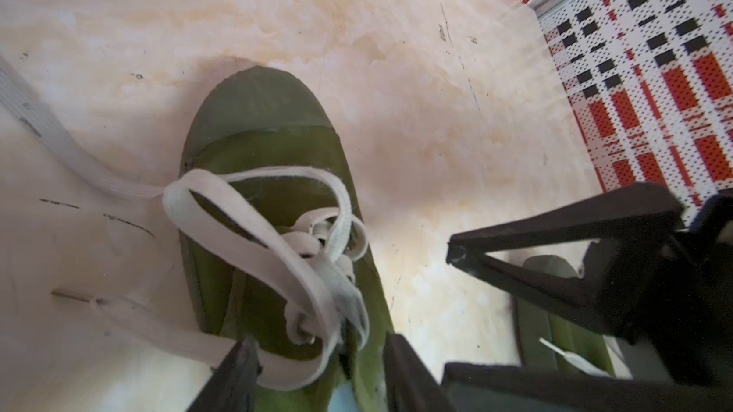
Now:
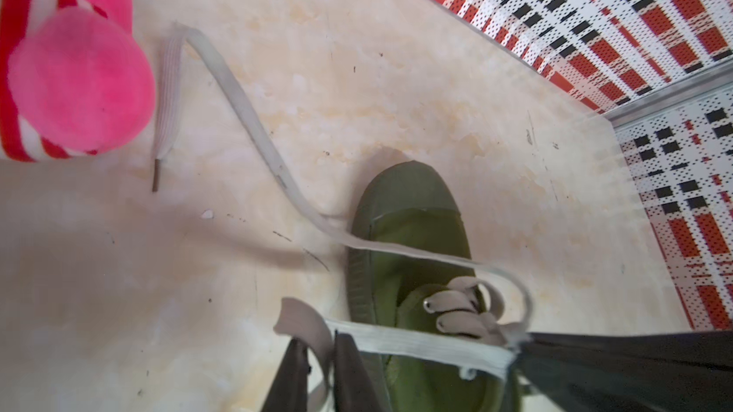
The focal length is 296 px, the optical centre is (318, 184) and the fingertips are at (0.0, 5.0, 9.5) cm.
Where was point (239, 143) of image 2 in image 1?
out of view
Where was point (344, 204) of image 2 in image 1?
[173, 143]
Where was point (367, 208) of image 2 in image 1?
[187, 141]
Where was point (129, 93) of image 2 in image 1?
out of view
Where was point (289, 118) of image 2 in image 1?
[61, 31]
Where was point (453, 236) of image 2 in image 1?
[325, 158]
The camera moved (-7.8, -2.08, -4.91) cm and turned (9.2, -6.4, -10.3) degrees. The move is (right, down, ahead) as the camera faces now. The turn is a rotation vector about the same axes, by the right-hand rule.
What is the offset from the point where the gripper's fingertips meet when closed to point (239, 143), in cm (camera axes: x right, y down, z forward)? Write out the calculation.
In image 1: out of view, so can't triangulate
Estimated depth ≈ 19.6 cm
Right of the camera ≈ -5.3 cm
Down from the camera ≈ -2.5 cm
Offset = (right, down, depth) - fingertips = (-5.3, -2.5, 19.6) - (0.0, 5.0, 9.5) = (-5.3, -7.5, 10.1) cm
Between the fingers? no
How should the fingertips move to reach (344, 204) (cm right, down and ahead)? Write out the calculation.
In image 1: (173, 143)
Lens distortion: small
Without the rotation = (173, 143) rotated by (-9.2, 6.4, 10.3) degrees = (219, 170)
Shift in x = 219 - 344 = -125 px
Pixels from centre = 219 - 318 = -99 px
Depth = (focal length * move right - pixels from centre * move ahead) / shift = (296 * (-7.8) - (-99) * (-4.91)) / (-125) = (-2308.8 - 486.09) / (-125) = -2794.89 / (-125) = 22.4 cm
Right of the camera = (x - centre x) * depth / focal length = (344 - 318) * 22.4 / 296 = 2.0 cm
Down from the camera = (y - centre y) * depth / focal length = (204 - 184) * 22.4 / 296 = 1.5 cm
Offset = (right, down, depth) - fingertips = (2.0, 1.5, 22.4) - (0.0, 5.0, 9.5) = (2.0, -3.5, 12.9) cm
Between the fingers? no
